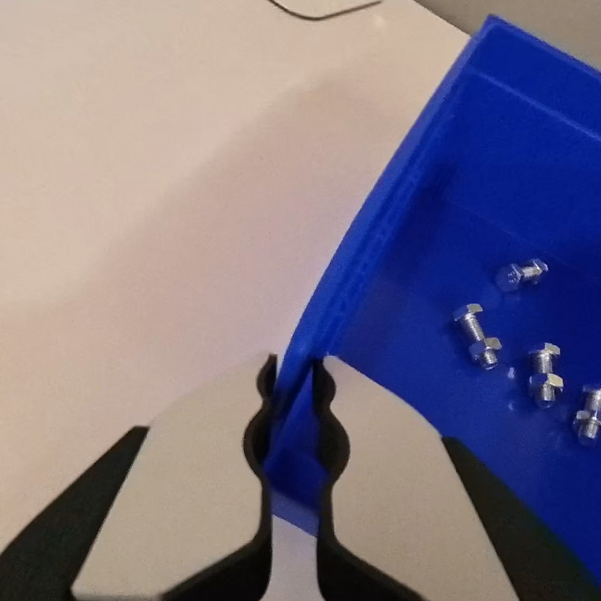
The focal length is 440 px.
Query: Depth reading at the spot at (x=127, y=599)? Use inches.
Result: Seen from the camera, the spot at (x=127, y=599) lies at a depth of 2.1 inches.
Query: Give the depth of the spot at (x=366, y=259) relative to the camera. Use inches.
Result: Along the camera's viewing axis, the spot at (x=366, y=259) is 7.4 inches out.
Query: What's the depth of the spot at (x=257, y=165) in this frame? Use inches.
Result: In camera coordinates, the spot at (x=257, y=165) has a depth of 12.6 inches.
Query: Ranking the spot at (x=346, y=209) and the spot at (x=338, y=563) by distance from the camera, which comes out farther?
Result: In terms of distance to the camera, between the spot at (x=346, y=209) and the spot at (x=338, y=563) the larger belongs to the spot at (x=346, y=209).
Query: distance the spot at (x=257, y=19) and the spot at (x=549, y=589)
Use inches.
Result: The Euclidean distance from the spot at (x=257, y=19) to the spot at (x=549, y=589) measures 19.2 inches.
